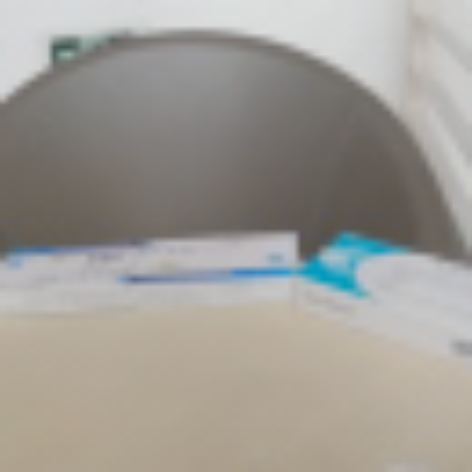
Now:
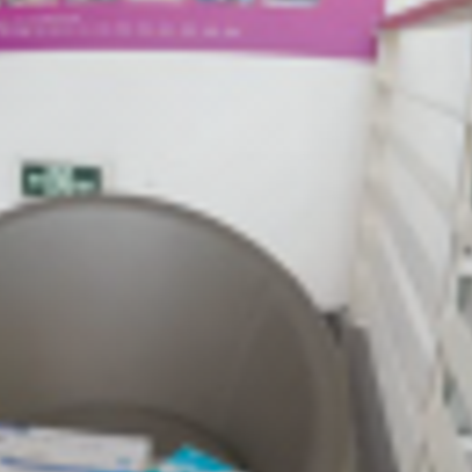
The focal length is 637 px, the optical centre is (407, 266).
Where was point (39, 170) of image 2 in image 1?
[70, 45]
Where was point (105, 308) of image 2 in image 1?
[174, 150]
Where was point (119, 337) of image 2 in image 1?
[192, 179]
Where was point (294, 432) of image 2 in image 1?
hidden
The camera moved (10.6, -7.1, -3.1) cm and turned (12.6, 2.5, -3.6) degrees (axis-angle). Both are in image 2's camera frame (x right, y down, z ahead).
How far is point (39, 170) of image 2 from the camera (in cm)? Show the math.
Match in image 1: (70, 45)
Lens distortion: too large to triangulate
Depth ≈ 204.2 cm
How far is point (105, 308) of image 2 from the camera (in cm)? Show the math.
Match in image 1: (174, 150)
Lens distortion: too large to triangulate
Depth ≈ 101.2 cm
